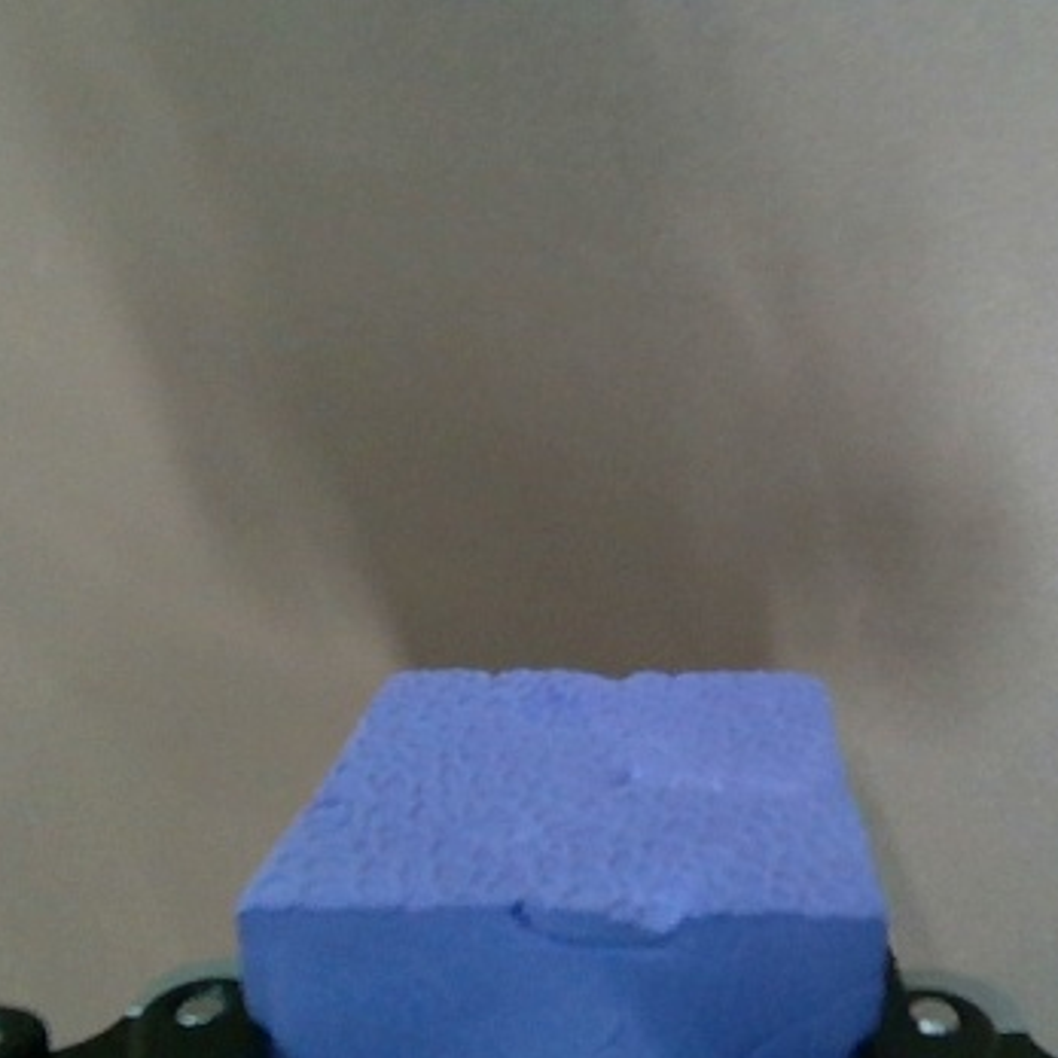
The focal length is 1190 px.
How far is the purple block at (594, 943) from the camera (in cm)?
10.0
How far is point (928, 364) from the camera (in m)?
0.182
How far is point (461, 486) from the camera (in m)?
0.207
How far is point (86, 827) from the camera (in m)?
0.246
